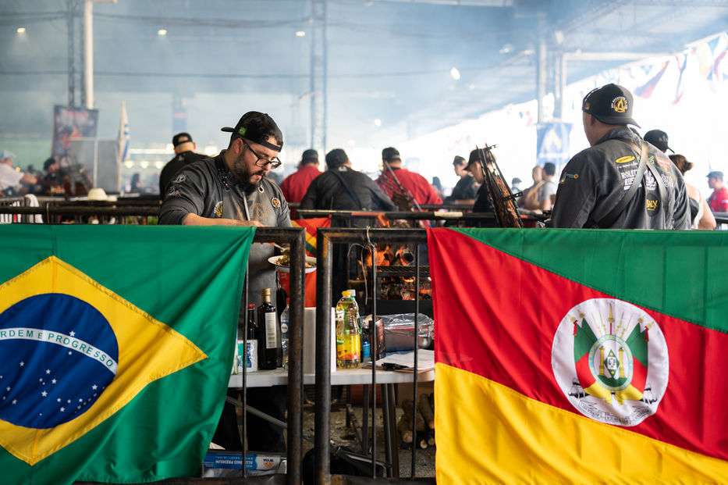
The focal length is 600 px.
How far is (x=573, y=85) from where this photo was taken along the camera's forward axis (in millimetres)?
19344

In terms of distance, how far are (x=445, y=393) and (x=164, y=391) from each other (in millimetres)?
1058

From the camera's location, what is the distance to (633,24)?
52.6 feet

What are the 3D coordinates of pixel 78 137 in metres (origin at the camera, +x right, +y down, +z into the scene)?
(-6.10, -2.23, 12.86)

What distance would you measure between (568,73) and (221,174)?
19.1m

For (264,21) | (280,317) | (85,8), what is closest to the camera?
(280,317)

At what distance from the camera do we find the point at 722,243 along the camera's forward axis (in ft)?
7.57

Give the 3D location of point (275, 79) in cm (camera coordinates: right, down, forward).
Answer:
(-312, -572, 2109)

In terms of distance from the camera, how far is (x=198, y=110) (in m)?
21.1

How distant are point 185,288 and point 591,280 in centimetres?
154

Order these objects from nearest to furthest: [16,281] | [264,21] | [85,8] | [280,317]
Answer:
[16,281]
[280,317]
[85,8]
[264,21]

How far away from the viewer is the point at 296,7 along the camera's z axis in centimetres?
2014

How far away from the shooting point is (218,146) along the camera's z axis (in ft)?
69.9

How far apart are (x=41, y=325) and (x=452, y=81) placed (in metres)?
20.4

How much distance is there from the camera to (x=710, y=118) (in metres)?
12.6

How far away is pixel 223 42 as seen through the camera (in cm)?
2088

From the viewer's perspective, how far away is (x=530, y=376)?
2.30 meters

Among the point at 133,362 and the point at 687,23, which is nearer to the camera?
the point at 133,362

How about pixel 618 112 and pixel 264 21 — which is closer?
pixel 618 112

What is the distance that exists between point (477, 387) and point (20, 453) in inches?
66.7

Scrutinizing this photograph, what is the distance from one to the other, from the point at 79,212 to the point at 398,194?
3824mm

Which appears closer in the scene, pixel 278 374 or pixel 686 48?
pixel 278 374

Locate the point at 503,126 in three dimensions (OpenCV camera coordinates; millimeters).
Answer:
(4856, -4015, 20922)
